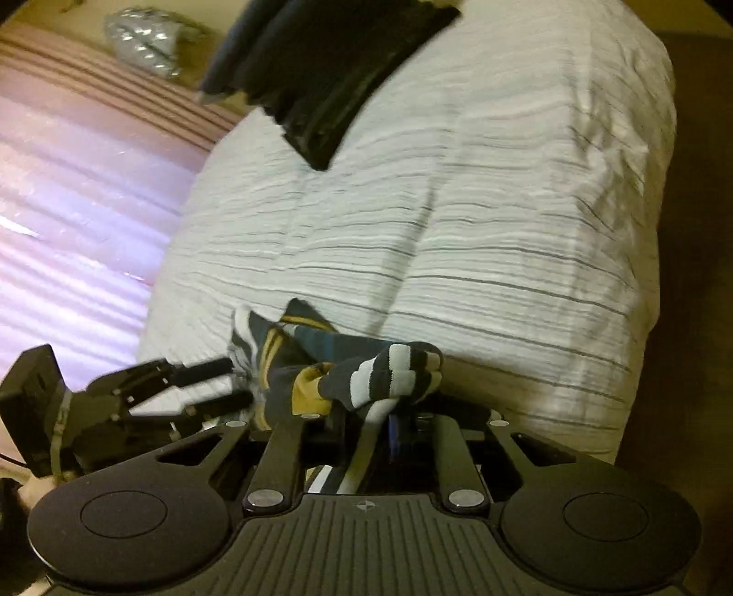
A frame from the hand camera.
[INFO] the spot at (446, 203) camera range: 25.1 centimetres
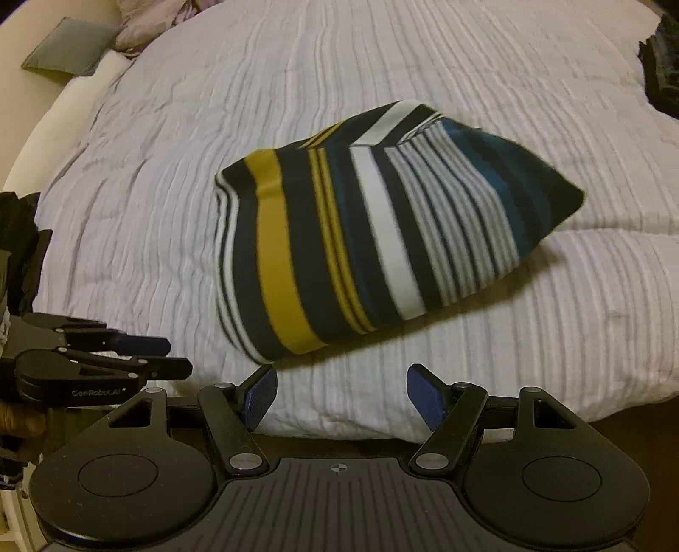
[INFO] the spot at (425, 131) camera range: 26.8 centimetres
